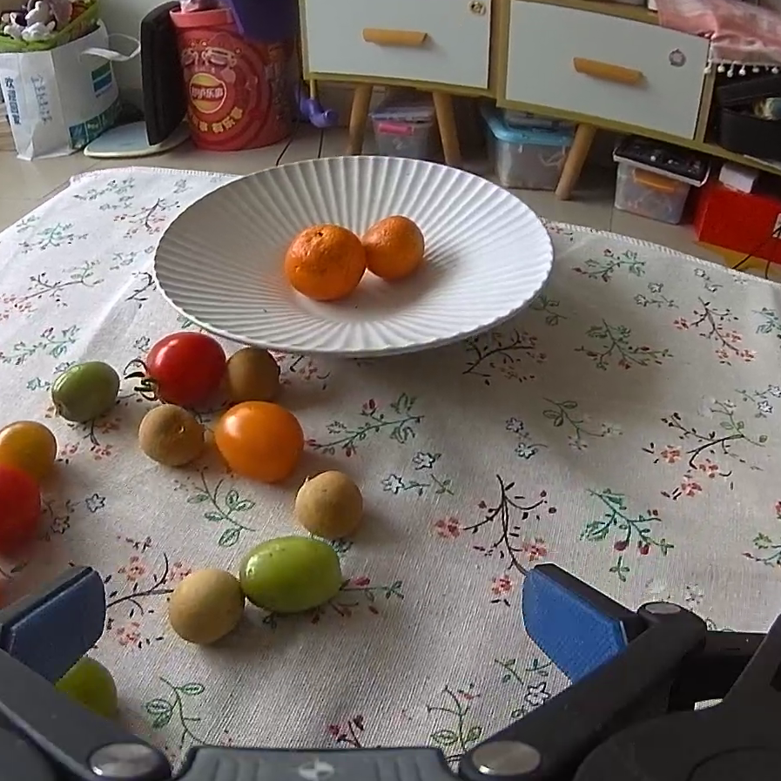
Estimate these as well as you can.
(1) Sliding the tan longan straight sideways out of the frame, which way is the longer trip, left or right?
Solution: Right
(2) If the image were rotated by four quarter turns, would the tan longan sit on the right or left?
Solution: Left
